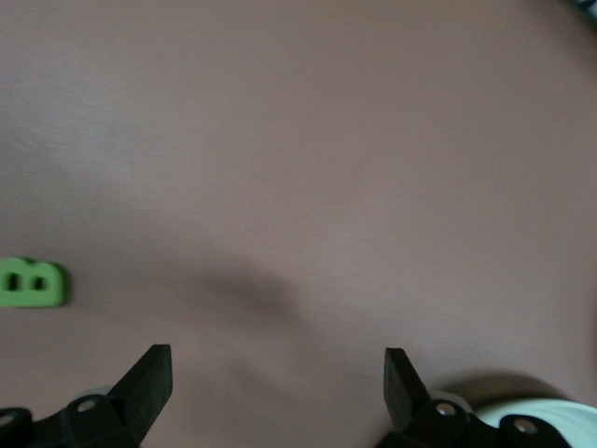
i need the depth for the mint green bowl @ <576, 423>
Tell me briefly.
Close to 22.4 centimeters.
